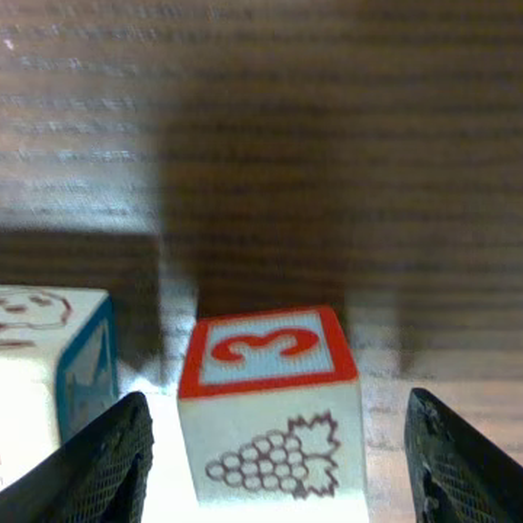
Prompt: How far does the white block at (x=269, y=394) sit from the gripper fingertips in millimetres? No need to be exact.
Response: around 22 mm

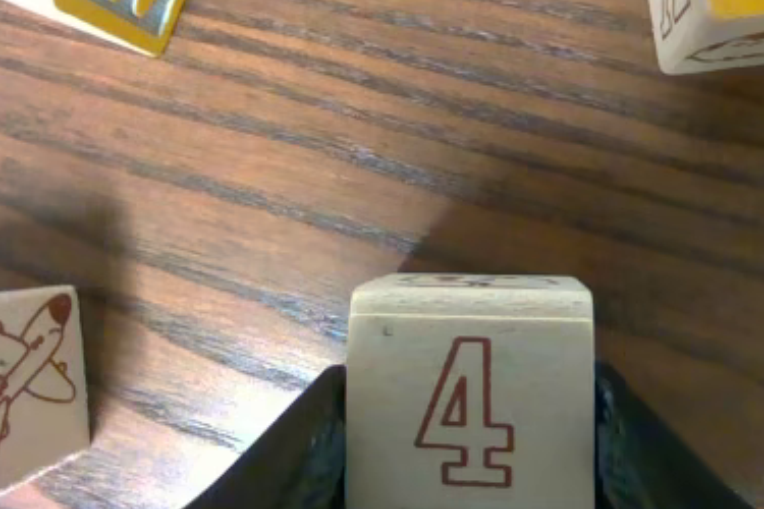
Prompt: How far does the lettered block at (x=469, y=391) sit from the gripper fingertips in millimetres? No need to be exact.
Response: around 16 mm

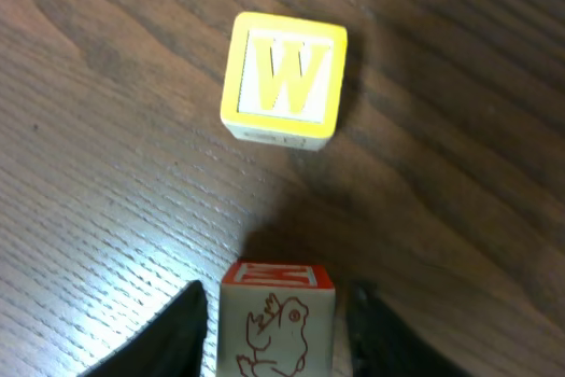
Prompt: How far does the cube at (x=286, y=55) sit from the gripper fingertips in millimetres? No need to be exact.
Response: around 67 mm

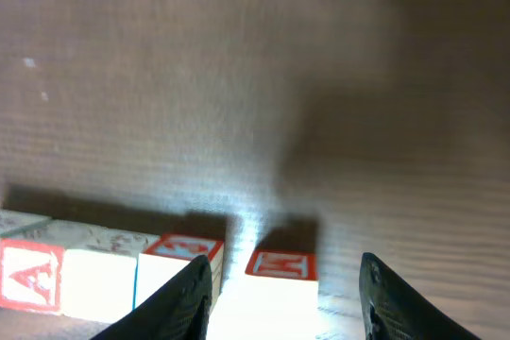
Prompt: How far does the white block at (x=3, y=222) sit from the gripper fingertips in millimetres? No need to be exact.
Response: around 140 mm

